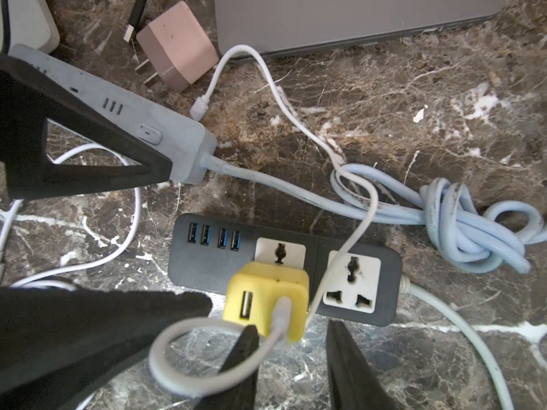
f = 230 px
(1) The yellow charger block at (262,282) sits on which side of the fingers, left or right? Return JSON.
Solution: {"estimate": "left"}
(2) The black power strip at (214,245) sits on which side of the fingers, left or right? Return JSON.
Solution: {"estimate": "left"}
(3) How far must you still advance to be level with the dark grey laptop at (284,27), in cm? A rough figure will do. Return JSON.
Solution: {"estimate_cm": 15}
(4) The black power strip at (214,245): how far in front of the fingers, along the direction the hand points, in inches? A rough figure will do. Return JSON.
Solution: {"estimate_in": 3}
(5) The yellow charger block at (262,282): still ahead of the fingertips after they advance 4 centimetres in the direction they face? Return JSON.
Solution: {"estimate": false}
